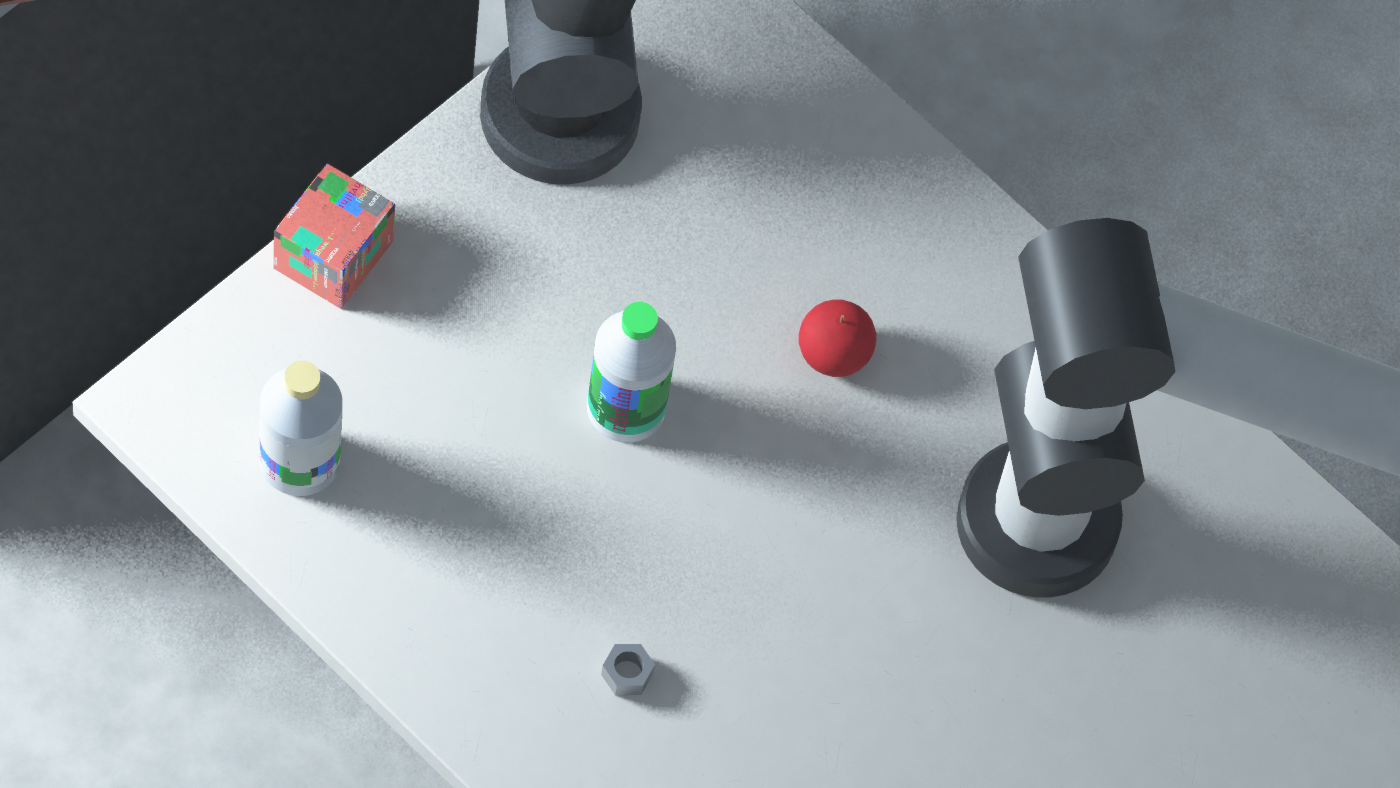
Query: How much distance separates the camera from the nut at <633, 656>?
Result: Around 445 cm
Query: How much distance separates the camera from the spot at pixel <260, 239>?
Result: Around 532 cm
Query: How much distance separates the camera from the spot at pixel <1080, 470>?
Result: Around 432 cm
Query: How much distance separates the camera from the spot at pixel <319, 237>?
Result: Around 454 cm
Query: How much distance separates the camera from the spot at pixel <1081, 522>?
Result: Around 447 cm
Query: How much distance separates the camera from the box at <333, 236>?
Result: Around 454 cm
